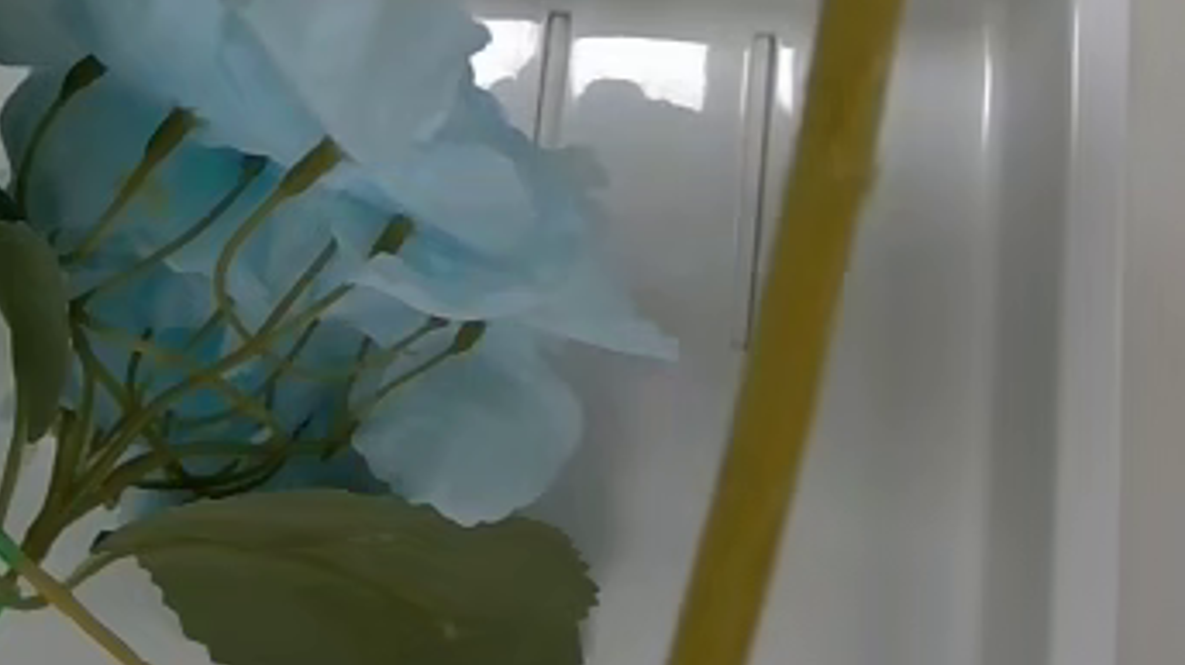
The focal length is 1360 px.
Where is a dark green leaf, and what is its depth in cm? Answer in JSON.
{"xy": [356, 621], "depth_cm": 27.9}
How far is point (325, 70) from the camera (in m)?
0.177
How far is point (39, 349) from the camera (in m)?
0.209
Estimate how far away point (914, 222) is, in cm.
30.2
